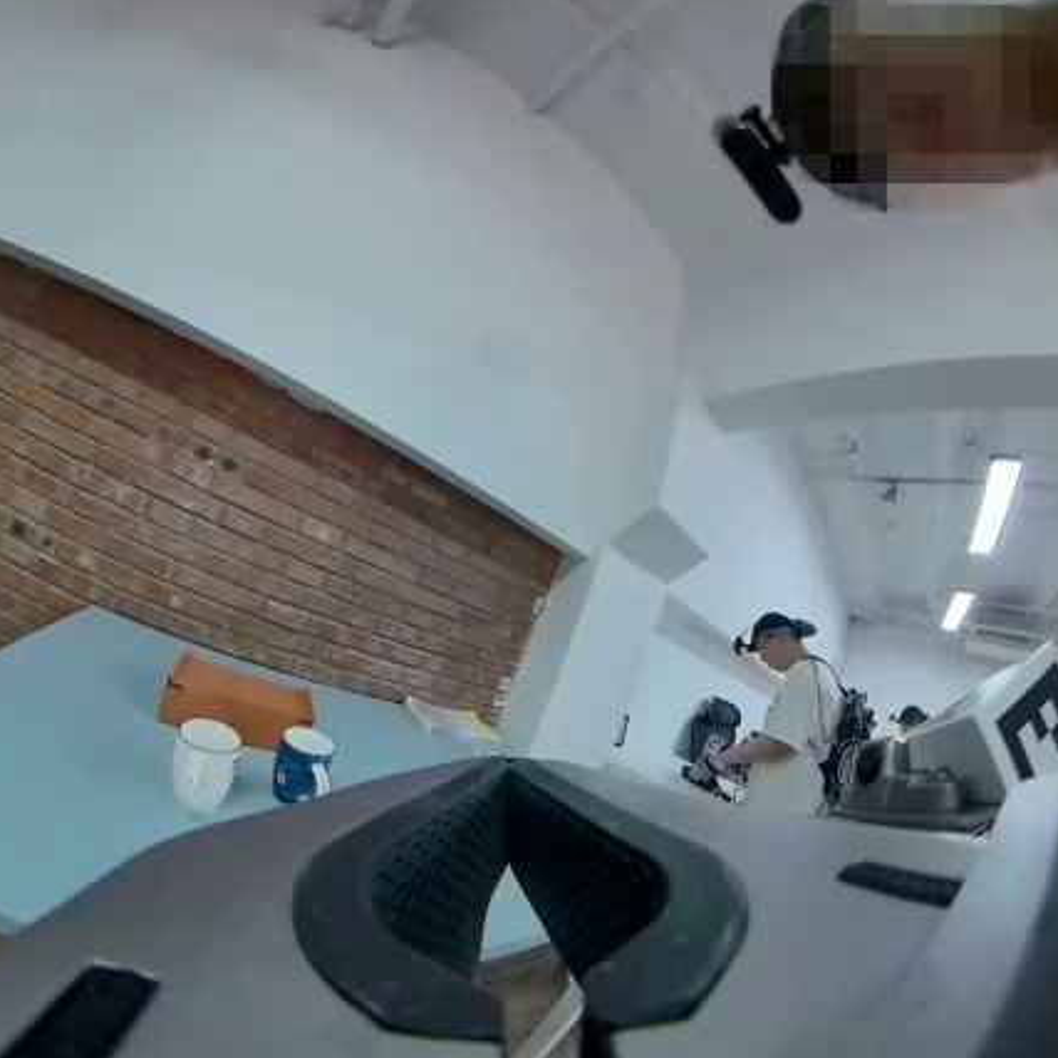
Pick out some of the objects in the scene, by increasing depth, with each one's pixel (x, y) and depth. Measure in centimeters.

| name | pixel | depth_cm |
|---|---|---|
| white mug | [206, 754] | 32.1 |
| blue mug | [303, 756] | 42.3 |
| brown box | [261, 712] | 52.0 |

